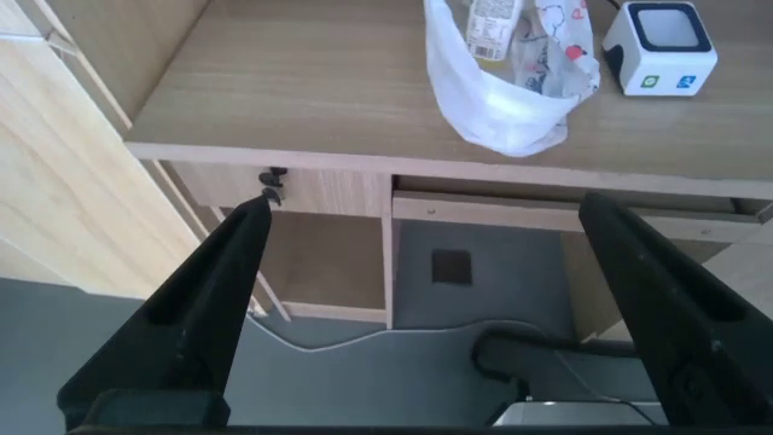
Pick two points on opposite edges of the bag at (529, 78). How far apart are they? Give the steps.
Actual span ≈ 18.4 cm
Opposite edges: (430, 78), (599, 78)
Span in pixels = 599 - 430 = 169 px
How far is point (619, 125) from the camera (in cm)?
47.5
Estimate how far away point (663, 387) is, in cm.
9.0
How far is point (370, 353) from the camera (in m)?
1.031
